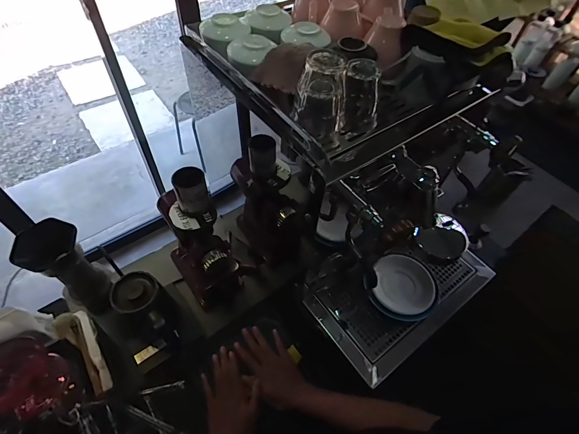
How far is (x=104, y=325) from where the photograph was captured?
2.424 feet

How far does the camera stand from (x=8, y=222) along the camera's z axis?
4.509ft

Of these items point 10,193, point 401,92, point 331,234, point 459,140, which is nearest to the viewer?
point 401,92

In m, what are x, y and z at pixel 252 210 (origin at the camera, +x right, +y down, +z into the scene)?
(-0.093, -0.015, 0.833)

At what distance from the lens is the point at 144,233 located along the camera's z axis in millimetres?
1775

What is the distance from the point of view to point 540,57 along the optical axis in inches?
59.91

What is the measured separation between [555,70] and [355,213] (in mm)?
1476

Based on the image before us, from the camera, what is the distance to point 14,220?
1384 mm

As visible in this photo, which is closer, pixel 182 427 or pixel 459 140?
pixel 459 140

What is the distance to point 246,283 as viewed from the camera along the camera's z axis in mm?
865

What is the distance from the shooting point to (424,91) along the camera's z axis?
1.644 ft

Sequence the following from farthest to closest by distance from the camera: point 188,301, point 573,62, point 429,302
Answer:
1. point 573,62
2. point 188,301
3. point 429,302

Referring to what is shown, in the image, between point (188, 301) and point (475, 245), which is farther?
point (475, 245)

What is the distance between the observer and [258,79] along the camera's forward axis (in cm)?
45.0

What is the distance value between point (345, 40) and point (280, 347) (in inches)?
24.78

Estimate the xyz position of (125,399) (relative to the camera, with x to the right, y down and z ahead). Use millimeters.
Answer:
(-342, 382, 688)

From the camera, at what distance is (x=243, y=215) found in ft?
2.969

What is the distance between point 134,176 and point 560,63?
2.422 m

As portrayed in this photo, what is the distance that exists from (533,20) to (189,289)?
6.062 feet

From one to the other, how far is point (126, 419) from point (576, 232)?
1.373 metres

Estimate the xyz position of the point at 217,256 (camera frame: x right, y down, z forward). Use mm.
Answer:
(-153, 85, 701)

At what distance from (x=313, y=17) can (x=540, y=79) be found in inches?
48.62

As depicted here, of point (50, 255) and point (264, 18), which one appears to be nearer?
point (264, 18)
